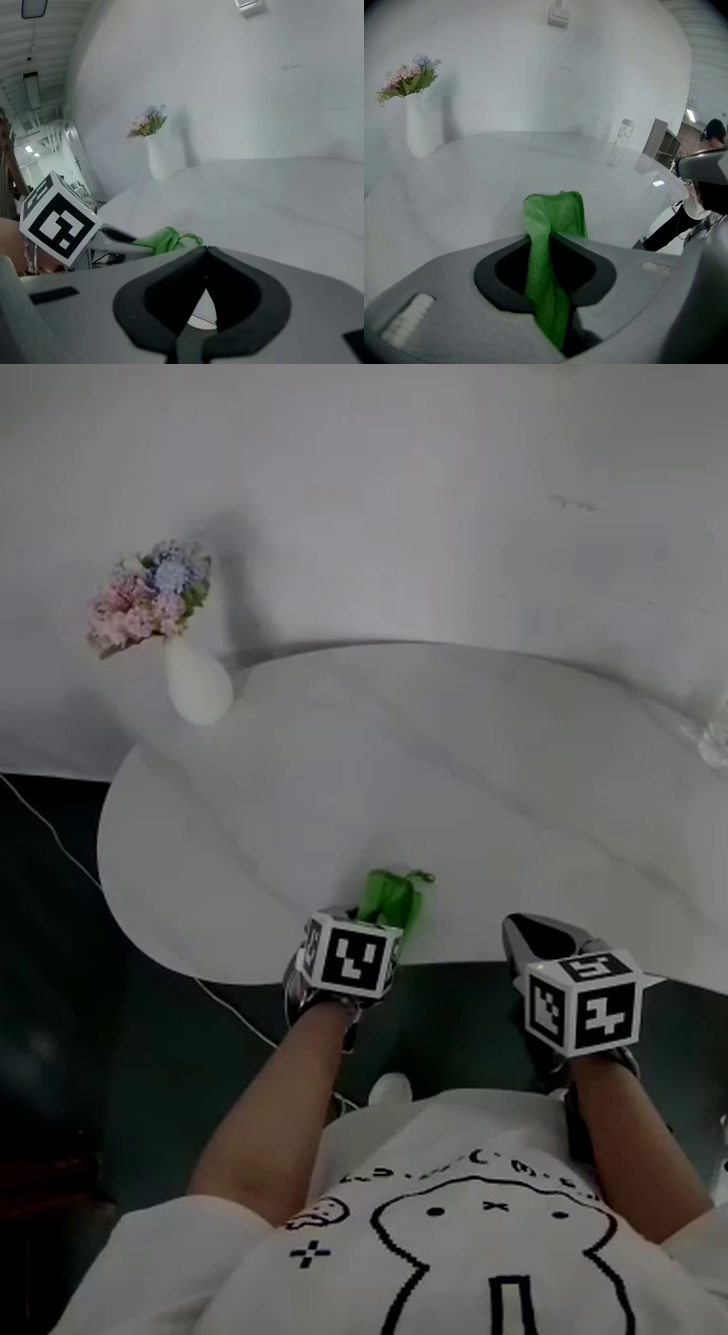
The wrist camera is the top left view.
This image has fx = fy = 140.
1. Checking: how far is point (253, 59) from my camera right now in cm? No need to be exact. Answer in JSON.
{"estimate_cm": 37}
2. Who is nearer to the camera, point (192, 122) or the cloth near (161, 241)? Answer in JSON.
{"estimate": "cloth near (161, 241)"}
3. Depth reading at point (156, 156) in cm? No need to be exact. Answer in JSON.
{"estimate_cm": 63}
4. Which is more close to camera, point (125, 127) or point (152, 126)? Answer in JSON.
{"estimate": "point (152, 126)"}
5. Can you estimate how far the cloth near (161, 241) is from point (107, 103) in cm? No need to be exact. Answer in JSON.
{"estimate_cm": 137}
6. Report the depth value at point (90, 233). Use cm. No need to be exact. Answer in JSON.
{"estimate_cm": 15}
